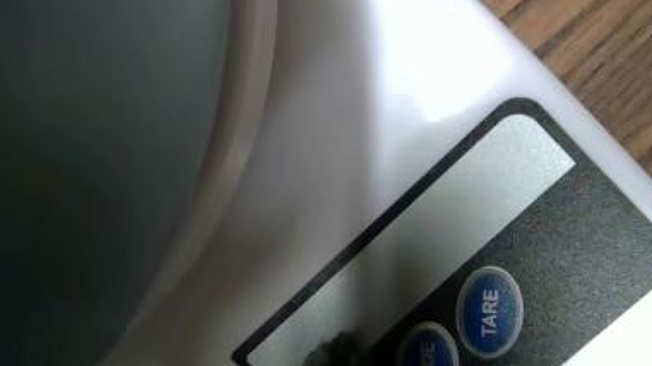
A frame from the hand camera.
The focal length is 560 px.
The point at 303,77 has a depth from the camera of 9.4 cm.
The point at 452,339 lies at roughly 9.4 cm from the camera.
Seen from the camera, the point at 327,29 lies at a depth of 9.4 cm.
